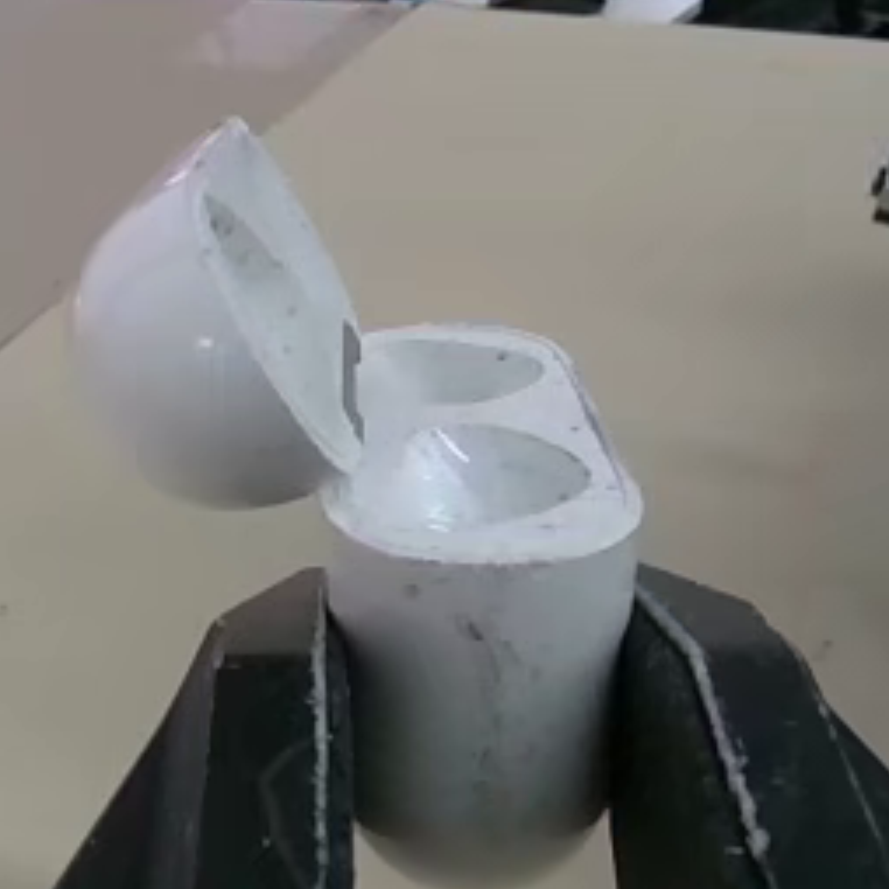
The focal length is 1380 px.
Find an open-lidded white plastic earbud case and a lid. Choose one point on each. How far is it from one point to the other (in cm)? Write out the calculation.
Open-lidded white plastic earbud case: pixel (449, 449), depth: about 9.2 cm
Lid: pixel (215, 337), depth: about 8.2 cm
Difference in the image plane: about 1.6 cm
Depth difference = 9.2 - 8.2 = 1.0 cm
Distance = sqrt(difference in the image plane^2 + depth difference^2) = sqrt(1.6^2 + 1.0^2) = 1.9 cm
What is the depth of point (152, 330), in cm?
8.3
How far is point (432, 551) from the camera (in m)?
0.080
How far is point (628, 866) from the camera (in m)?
0.086
